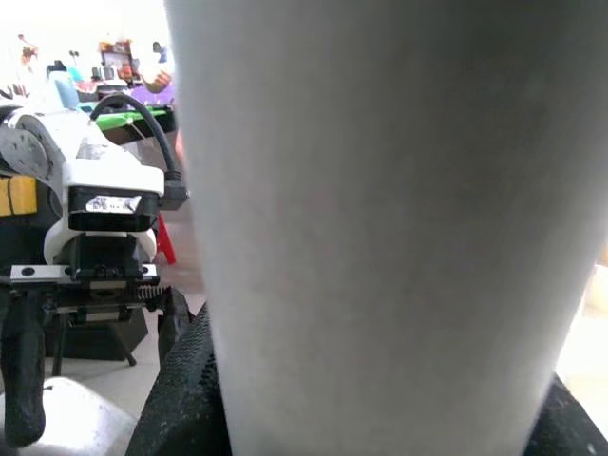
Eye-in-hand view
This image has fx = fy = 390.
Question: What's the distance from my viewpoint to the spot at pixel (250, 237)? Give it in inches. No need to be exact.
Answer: 2 inches.

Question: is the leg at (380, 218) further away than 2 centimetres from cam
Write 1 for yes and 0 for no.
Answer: 1

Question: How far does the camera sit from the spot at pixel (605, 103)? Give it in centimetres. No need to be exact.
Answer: 4 centimetres.

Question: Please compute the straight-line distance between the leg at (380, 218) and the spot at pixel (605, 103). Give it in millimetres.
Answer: 25 millimetres.

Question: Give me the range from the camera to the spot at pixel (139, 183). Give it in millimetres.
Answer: 208 millimetres.

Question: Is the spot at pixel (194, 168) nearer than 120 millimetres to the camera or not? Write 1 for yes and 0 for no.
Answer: 1

